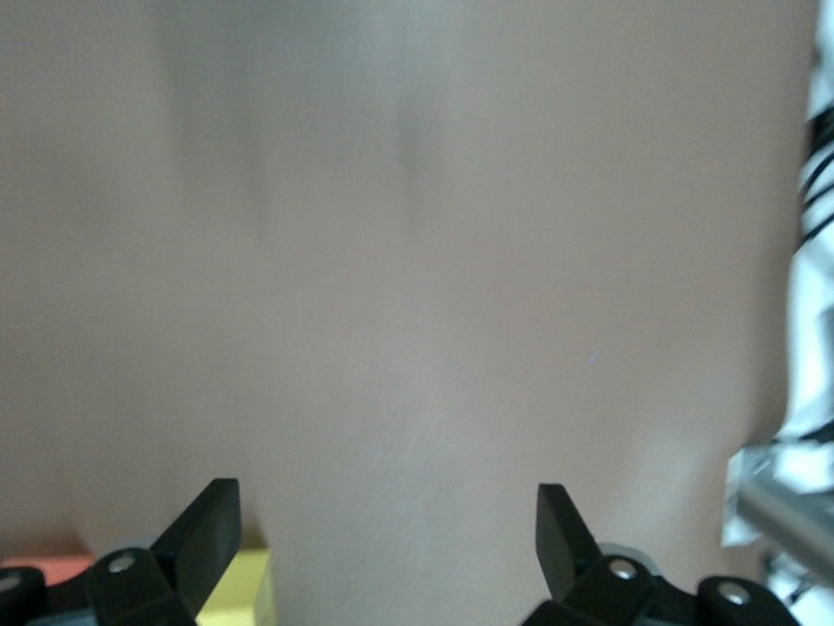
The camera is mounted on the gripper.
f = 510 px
Q1. Tell me the along-axis distance from the gripper's tips to the yellow block located at (241, 600).
A) 0.15 m
B) 0.09 m
A1. A)

Q2. Report the yellow block located at (241, 600)'s offset above or below the gripper's aim line in the gripper's own frame.
A) 0.13 m down
B) 0.13 m up
A2. A)

Q3. How much lateral travel brings the tool tip in line with the yellow block located at (241, 600)?
A) 0.11 m to the right
B) 0.11 m to the left
A3. B)

